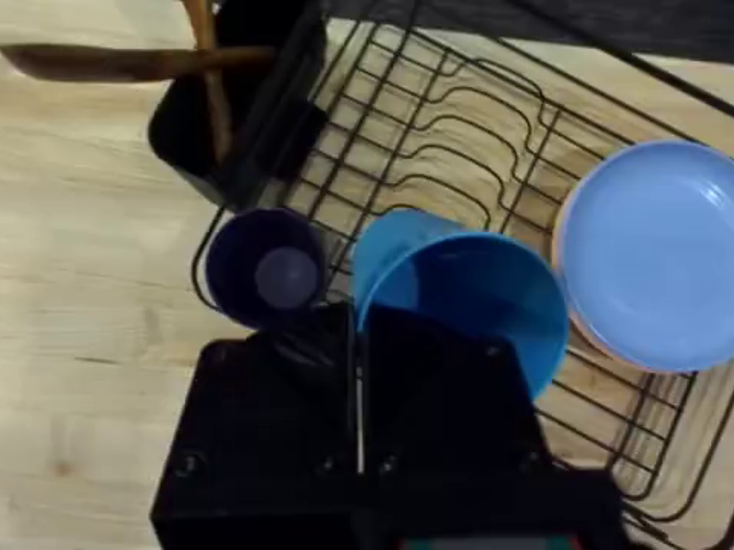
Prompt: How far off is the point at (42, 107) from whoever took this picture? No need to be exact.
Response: That's 18 inches.

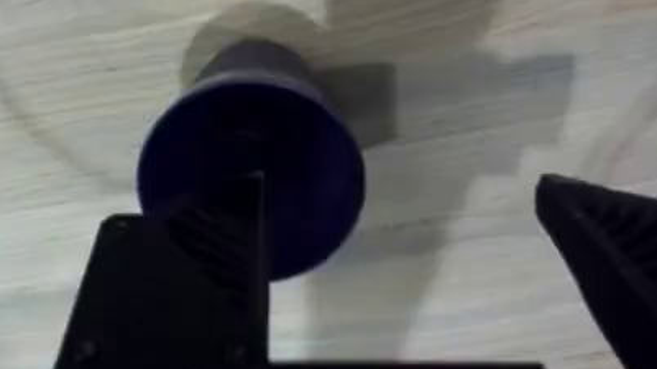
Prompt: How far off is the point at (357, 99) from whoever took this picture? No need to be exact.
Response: That's 12 inches.

